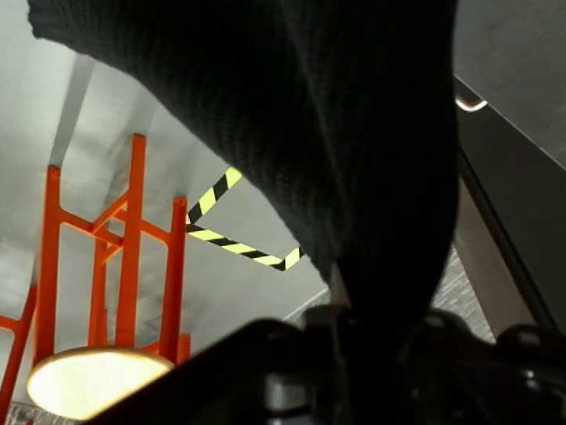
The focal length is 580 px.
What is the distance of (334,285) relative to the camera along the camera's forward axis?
0.158 m

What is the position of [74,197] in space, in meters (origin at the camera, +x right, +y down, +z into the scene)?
(-0.654, -0.046, 1.790)

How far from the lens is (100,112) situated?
5.181 ft

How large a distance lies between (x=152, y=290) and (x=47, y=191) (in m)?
0.698

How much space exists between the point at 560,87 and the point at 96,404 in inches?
47.97

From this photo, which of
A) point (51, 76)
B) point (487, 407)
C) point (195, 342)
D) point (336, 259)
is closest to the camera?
point (487, 407)

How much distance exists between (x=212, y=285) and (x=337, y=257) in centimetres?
215.7

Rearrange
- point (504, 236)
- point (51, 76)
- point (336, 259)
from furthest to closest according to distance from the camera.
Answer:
point (51, 76)
point (504, 236)
point (336, 259)

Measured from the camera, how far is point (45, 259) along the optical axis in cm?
149.5

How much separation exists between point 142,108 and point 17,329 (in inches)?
41.19

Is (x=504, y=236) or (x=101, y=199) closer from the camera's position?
(x=504, y=236)

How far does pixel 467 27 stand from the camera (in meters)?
0.499

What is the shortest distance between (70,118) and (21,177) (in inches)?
10.64

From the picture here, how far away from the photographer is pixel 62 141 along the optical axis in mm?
1630

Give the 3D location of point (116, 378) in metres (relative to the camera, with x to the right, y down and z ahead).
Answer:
(-0.380, 0.378, 1.284)

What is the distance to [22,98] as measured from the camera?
1.509 metres

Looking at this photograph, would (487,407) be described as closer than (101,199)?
Yes

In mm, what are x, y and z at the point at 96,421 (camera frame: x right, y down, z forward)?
(-30, 34, 91)

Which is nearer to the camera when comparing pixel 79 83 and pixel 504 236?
pixel 504 236

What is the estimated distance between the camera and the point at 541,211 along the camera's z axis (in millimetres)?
785

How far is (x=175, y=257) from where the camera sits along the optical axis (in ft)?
5.710

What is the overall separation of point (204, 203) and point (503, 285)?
4.065 feet

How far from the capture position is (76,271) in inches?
80.82
